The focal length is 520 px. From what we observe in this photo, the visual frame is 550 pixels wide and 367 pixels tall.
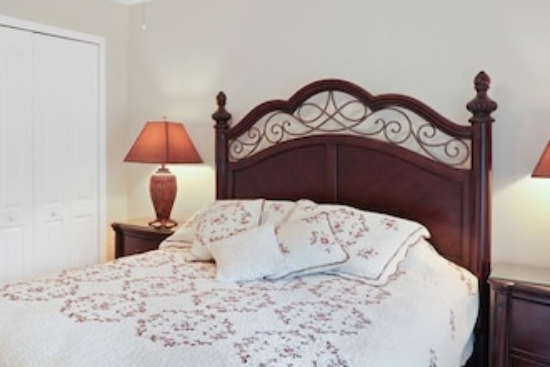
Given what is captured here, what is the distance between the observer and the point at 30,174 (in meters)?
3.39

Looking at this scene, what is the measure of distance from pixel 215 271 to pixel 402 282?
0.81 m

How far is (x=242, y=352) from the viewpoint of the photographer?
1.48 meters

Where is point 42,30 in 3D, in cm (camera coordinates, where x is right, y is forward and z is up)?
(-163, 338, 107)

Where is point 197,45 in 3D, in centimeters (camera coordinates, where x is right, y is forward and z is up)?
(-58, 376, 102)

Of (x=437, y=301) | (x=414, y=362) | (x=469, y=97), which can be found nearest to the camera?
(x=414, y=362)

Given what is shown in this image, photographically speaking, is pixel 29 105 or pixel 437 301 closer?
pixel 437 301

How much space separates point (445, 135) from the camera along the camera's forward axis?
2.98m

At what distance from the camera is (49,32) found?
342 centimetres

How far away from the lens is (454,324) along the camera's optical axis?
2.23 metres

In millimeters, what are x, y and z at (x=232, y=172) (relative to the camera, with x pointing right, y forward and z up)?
(-297, 3468, 77)

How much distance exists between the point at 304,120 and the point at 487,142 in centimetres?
103

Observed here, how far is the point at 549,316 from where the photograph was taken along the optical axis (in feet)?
8.02

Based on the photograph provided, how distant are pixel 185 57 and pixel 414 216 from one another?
1978 millimetres

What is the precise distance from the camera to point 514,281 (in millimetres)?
2516

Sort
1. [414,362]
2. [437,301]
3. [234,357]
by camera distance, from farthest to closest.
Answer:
1. [437,301]
2. [414,362]
3. [234,357]

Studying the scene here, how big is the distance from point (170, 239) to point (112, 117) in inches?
57.1

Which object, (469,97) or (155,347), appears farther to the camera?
(469,97)

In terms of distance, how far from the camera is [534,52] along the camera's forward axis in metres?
2.78

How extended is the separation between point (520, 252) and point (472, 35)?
1.13 m

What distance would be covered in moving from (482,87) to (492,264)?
0.89 metres

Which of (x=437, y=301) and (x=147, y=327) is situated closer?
(x=147, y=327)

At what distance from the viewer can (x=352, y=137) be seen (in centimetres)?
310
